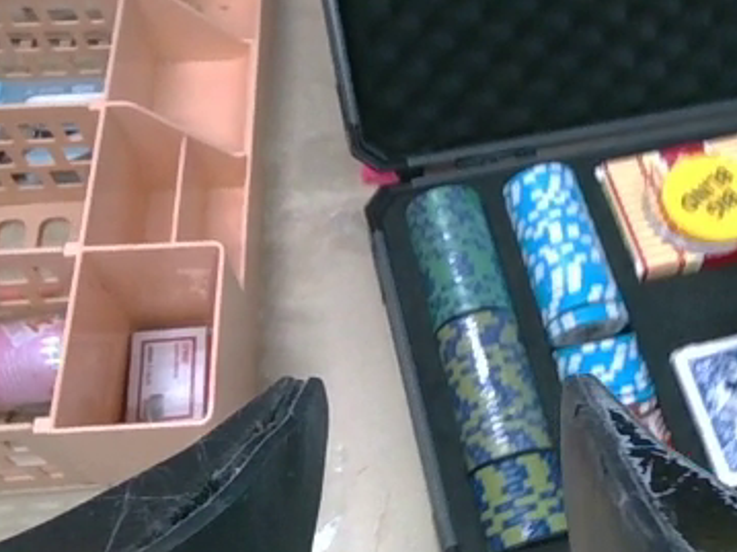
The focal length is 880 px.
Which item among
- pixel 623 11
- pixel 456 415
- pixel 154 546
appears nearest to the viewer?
pixel 154 546

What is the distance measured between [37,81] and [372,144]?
0.701ft

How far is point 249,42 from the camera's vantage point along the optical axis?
516 mm

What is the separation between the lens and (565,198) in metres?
0.423

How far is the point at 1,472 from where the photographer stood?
42.4 cm

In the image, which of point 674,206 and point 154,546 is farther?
point 674,206

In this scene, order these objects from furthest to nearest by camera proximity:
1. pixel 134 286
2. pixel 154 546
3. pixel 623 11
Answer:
pixel 623 11, pixel 134 286, pixel 154 546

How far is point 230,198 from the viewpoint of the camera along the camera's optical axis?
18.89 inches

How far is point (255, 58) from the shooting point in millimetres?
507

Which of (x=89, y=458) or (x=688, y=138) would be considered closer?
(x=89, y=458)

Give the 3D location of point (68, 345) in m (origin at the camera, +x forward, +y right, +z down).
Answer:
(0.382, -0.121, 0.028)

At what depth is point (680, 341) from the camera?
40.1 cm

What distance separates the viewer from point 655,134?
0.459 metres

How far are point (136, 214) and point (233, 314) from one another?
0.086 meters

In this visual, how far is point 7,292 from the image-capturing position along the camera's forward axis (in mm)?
437

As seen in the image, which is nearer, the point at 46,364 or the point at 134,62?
the point at 46,364

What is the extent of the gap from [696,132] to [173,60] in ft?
0.981

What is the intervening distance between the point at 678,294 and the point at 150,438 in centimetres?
24.6

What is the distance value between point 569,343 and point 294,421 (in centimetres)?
29.9

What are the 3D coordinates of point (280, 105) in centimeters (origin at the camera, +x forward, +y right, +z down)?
(54.4, -5.1, -10.3)

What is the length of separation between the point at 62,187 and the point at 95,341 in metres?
0.125

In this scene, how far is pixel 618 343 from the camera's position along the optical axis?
1.274 ft

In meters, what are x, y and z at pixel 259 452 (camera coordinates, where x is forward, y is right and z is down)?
(0.108, -0.012, 0.021)
